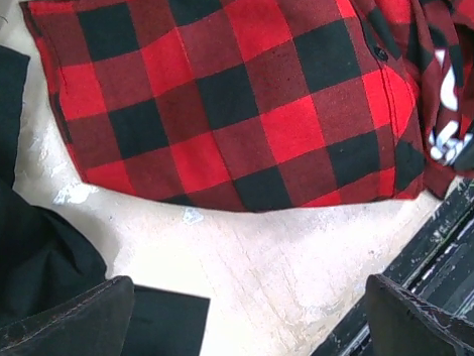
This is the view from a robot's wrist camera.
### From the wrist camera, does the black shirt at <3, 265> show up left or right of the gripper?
left

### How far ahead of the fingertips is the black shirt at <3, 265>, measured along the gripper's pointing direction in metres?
approx. 0.059m

